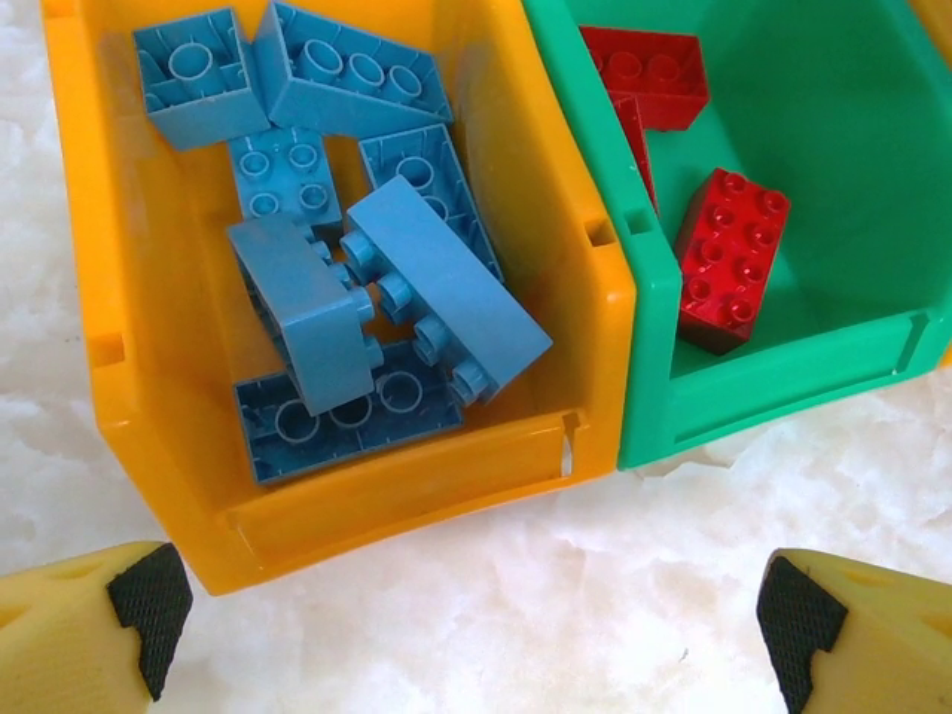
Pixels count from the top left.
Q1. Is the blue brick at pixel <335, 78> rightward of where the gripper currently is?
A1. no

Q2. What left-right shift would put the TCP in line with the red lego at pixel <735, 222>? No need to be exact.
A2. right: 10 cm

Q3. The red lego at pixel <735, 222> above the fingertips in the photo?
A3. yes

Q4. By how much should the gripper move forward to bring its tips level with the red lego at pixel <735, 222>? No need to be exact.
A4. around 15 cm

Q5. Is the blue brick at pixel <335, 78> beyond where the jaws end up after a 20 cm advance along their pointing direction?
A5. no

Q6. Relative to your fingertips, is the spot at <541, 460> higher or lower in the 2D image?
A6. higher

